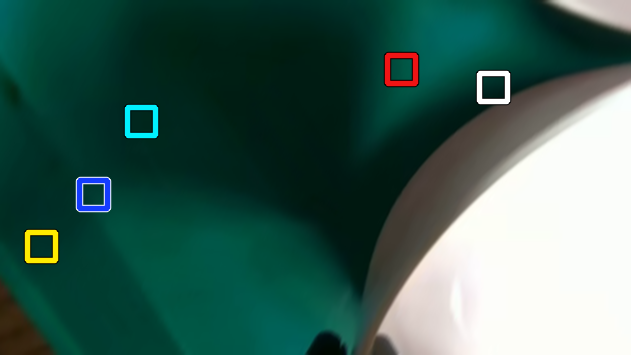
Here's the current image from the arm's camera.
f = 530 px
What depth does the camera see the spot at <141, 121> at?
0.110 meters
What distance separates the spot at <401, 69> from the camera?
0.106 meters
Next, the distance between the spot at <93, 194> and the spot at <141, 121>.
0.020 meters
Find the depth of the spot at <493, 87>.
0.106 meters
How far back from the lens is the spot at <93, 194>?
0.116 meters
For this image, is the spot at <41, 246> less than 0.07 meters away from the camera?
no
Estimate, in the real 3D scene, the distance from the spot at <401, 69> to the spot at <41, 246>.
0.081 meters
